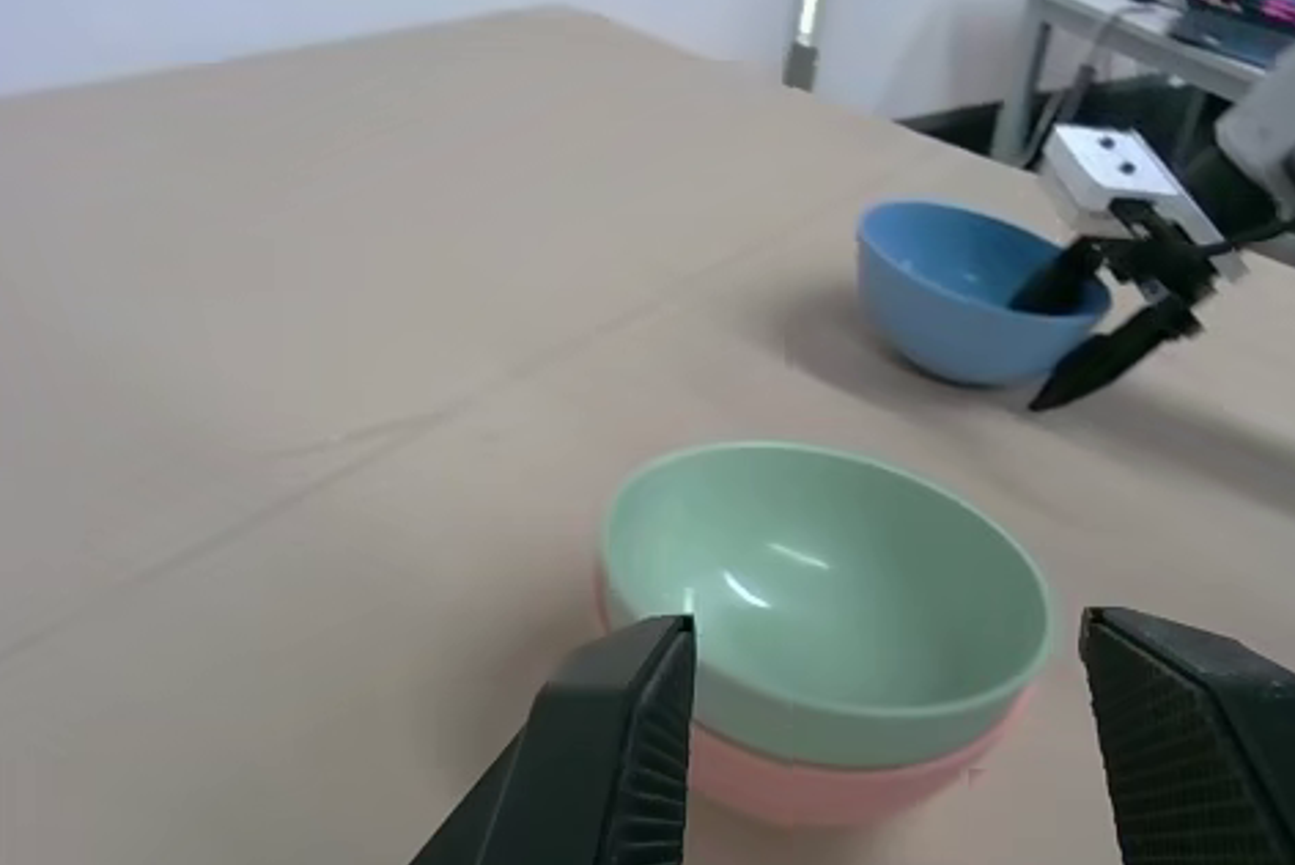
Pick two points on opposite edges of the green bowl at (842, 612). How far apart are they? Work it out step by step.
Actual size ≈ 12.5 cm
Edge pixels: (602, 564), (1046, 653)
Apparent size = √((1046 - 602)² + (653 - 564)²) = 453 px
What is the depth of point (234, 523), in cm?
37.9
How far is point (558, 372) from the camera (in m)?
0.491
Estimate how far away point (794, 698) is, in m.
0.253
